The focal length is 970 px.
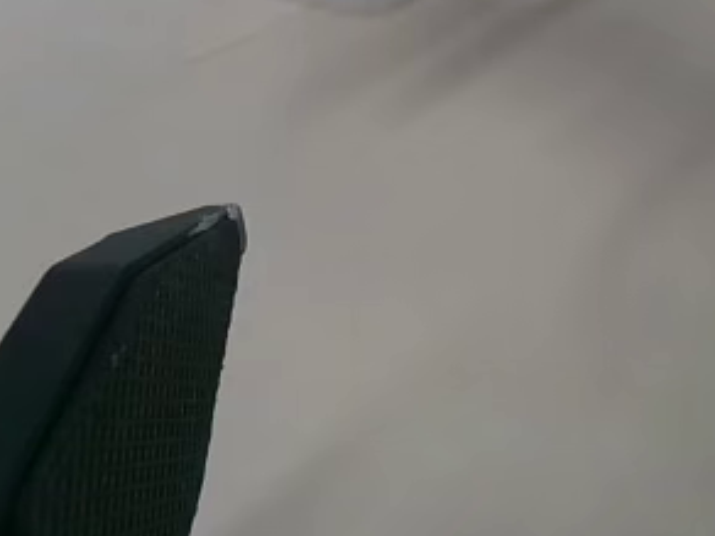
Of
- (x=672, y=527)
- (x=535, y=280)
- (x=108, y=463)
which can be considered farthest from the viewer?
(x=535, y=280)

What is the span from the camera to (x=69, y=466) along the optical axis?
0.226 feet

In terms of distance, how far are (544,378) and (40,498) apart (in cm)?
15.9

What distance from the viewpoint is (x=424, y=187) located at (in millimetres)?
261

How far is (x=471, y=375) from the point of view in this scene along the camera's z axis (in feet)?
0.701

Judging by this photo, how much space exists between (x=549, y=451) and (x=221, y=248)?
4.66 inches

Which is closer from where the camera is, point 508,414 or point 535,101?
point 508,414

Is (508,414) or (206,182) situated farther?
(206,182)

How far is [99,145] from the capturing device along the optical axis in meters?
0.276

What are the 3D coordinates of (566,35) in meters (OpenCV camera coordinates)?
(0.071, -0.079, 0.318)

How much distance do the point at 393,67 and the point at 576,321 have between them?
11.7cm

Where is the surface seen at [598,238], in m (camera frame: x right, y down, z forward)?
(0.062, -0.007, 0.244)

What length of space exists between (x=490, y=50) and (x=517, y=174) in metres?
0.065

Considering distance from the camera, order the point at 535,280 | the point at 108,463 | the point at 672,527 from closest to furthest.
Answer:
the point at 108,463 < the point at 672,527 < the point at 535,280

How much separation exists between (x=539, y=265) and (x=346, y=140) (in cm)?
7.1

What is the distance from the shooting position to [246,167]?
0.268m

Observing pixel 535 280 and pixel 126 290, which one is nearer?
pixel 126 290

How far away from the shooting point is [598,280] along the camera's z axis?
9.19 inches

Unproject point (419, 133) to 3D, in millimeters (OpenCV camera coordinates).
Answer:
(18, -39, 279)

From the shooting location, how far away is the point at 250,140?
0.906ft

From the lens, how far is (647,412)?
20.6 cm

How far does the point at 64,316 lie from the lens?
0.077m

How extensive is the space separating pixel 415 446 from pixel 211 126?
124mm
